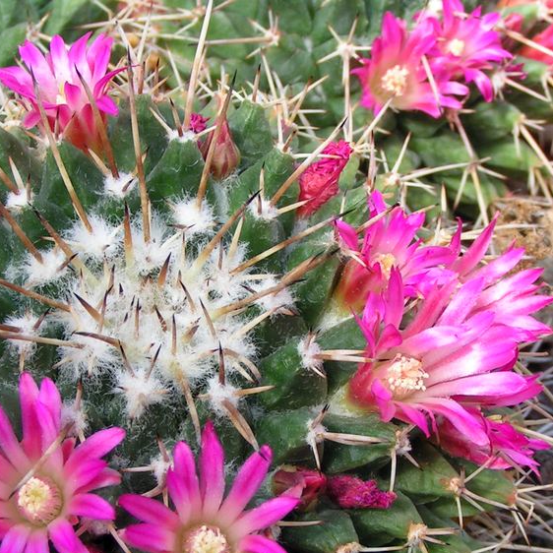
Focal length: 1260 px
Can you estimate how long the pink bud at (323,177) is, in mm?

10 millimetres

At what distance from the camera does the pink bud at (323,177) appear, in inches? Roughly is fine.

6 inches

